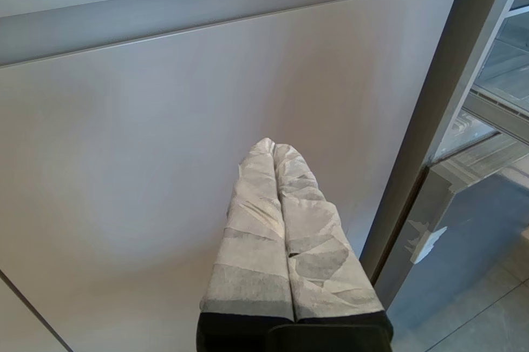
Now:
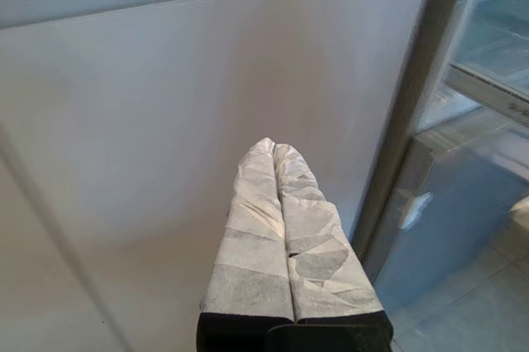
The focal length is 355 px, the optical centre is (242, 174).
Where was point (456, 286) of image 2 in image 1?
[464, 307]
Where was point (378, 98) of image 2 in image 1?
[392, 131]
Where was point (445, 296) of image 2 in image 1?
[453, 318]
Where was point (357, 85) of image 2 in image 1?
[369, 118]
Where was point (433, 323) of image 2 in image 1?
[441, 348]
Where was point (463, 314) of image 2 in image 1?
[473, 338]
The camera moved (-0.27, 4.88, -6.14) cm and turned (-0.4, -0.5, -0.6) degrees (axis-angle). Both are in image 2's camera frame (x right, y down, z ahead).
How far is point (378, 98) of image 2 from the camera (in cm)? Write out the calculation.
Match in image 1: (392, 131)
Lens distortion: small
Corrected for the turn = (392, 131) rotated by (0.4, 0.5, 0.6) degrees = (396, 130)
Shift in y = 130 - 98 = 32 px
Pixels from centre = 130 - 174 = -44 px
Depth = (focal length * move down - pixels from centre * move ahead) / shift = (355 * 4.88 - (-44) * (-6.14)) / 32 = (1732.4 - 270.16) / 32 = 1462.24 / 32 = 45.7 cm
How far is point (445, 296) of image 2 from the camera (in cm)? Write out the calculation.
Match in image 1: (453, 318)
Lens distortion: small
Corrected for the turn = (453, 318) rotated by (0.4, 0.5, 0.6) degrees = (455, 318)
Shift in y = 318 - 296 = 22 px
Pixels from centre = 318 - 174 = 144 px
Depth = (focal length * move down - pixels from centre * move ahead) / shift = (355 * 4.88 - 144 * (-6.14)) / 22 = (1732.4 - (-884.16)) / 22 = 2616.56 / 22 = 118.9 cm
